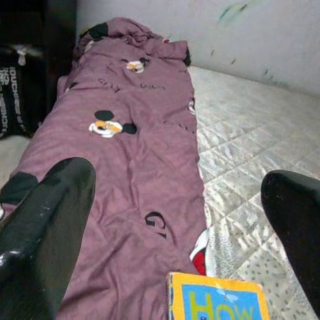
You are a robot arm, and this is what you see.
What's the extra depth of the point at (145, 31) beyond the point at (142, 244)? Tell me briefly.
That's about 81 centimeters.
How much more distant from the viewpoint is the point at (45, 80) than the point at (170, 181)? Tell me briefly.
Estimated 48 centimeters.
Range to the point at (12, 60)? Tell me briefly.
That's 100 centimeters.
